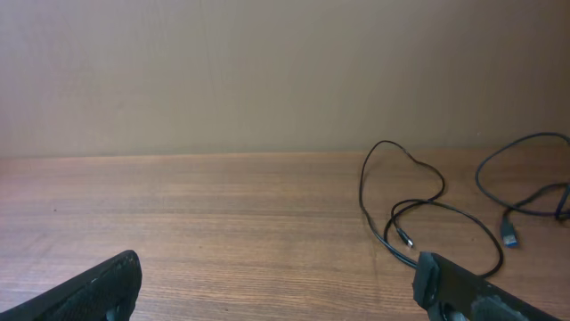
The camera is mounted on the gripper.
> Should you shift left or right to be lined up with the small plug at (508, 227)?
right
> What's the approach-axis offset to the small plug at (508, 227) from the fingertips? In inches, please. A rough figure will do. Just the number.
9
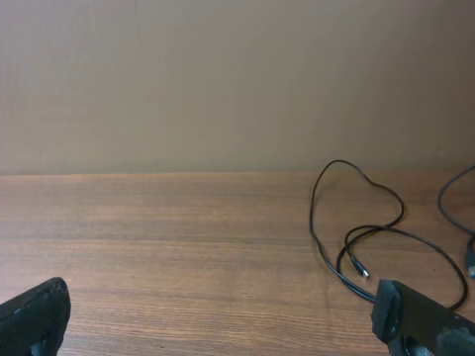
> Should you shift left or right to be lined up with the small plug at (472, 258)?
right
> What's the approach-axis offset to the small plug at (472, 258) from the fingertips? In inches, please. A rough figure will do. Just the number.
9
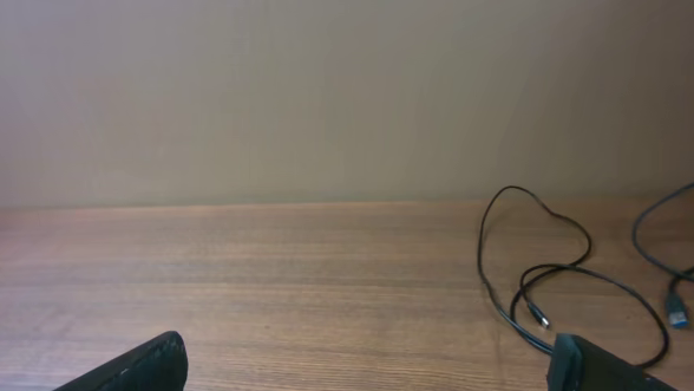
> Should you shift left or right to be lined up with the small plug at (675, 306)?
right
> What's the approach-axis offset to the small plug at (675, 306) from the fingertips? In inches, please. A rough figure will do. Just the number.
9
